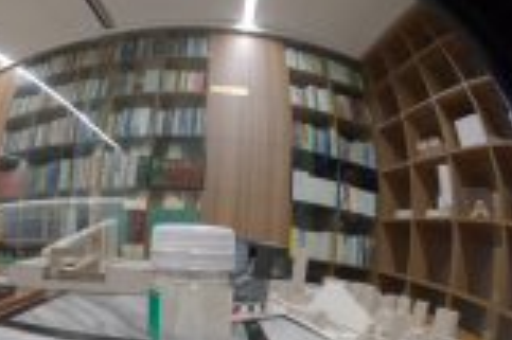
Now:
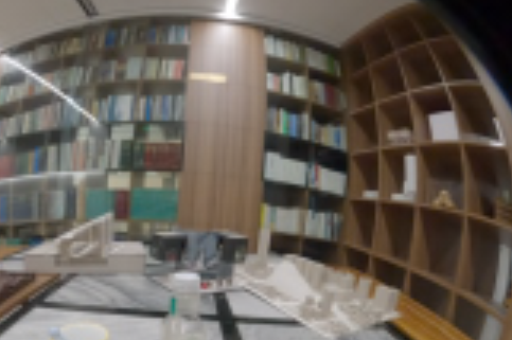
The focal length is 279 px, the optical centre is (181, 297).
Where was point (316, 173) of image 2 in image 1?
[346, 192]
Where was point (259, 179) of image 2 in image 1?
[286, 199]
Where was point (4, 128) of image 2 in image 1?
[17, 141]
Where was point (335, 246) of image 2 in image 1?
[368, 274]
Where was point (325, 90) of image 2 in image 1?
[350, 104]
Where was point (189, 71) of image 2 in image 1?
[209, 84]
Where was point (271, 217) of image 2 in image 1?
[301, 242]
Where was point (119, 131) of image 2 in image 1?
[136, 147]
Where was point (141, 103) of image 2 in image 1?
[160, 116]
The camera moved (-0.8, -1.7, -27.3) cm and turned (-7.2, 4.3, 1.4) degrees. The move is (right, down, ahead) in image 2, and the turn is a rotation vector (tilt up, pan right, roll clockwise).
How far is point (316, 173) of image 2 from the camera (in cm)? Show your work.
Same point in image 1: (346, 192)
Lens distortion: too large to triangulate
Depth by eye ≈ 235.3 cm
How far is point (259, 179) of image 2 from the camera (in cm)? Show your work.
Same point in image 1: (286, 199)
Lens distortion: too large to triangulate
Depth by eye ≈ 235.0 cm
